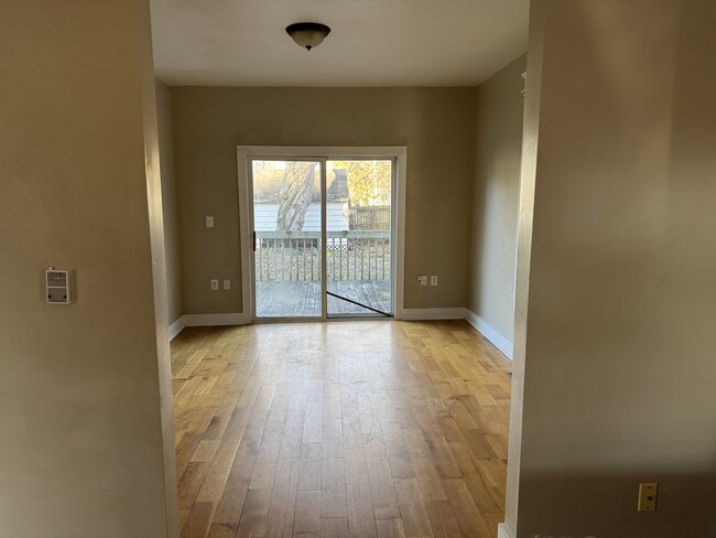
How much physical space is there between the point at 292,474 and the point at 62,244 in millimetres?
1606

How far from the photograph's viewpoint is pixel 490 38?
346 centimetres

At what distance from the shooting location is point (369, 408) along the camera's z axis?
126 inches

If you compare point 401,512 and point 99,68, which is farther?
point 401,512

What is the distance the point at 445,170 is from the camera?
209 inches

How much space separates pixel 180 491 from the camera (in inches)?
90.1

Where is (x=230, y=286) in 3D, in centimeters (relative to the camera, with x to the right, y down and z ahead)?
(-145, 19, 528)

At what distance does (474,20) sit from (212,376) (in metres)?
3.27

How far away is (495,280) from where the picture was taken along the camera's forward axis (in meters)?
4.68

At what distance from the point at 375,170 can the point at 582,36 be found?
396cm

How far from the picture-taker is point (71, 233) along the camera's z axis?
4.82 ft

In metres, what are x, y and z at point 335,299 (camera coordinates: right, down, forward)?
(-0.28, 0.37, 5.72)

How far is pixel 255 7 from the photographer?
284 cm

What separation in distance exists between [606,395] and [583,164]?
0.82 metres

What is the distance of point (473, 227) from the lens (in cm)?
534

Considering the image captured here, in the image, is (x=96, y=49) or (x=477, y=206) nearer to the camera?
(x=96, y=49)

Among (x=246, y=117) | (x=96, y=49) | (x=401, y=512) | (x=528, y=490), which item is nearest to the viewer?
(x=96, y=49)

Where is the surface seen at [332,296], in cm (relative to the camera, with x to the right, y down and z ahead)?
(-32, 33, 570)

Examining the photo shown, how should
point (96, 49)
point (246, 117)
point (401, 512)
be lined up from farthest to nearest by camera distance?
point (246, 117) → point (401, 512) → point (96, 49)

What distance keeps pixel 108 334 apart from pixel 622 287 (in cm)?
174

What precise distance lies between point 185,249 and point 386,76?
2840mm

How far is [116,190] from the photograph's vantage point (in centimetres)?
145

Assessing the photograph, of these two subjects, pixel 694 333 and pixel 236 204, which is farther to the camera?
pixel 236 204
